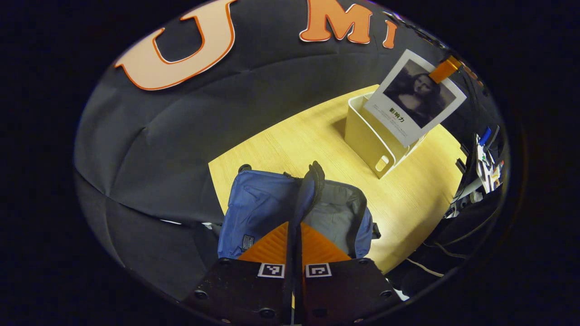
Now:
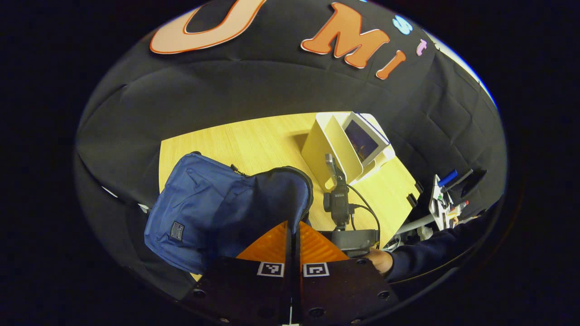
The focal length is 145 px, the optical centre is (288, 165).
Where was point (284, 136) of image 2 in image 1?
[323, 126]
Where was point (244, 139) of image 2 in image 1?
[287, 140]
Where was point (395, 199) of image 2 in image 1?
[445, 168]
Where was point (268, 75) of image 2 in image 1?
[284, 75]
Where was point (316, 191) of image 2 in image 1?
[369, 176]
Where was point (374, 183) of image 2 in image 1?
[422, 154]
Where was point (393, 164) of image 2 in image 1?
[436, 130]
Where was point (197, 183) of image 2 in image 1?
[257, 197]
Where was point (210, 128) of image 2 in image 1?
[249, 138]
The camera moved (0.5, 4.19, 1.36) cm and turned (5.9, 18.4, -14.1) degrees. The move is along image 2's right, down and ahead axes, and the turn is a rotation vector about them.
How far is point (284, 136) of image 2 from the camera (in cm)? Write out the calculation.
Match in image 1: (323, 126)
Lens distortion: too large to triangulate
Depth by eye ≈ 61.1 cm
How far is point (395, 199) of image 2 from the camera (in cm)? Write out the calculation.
Match in image 1: (445, 168)
Lens distortion: too large to triangulate
Depth by eye ≈ 55.0 cm
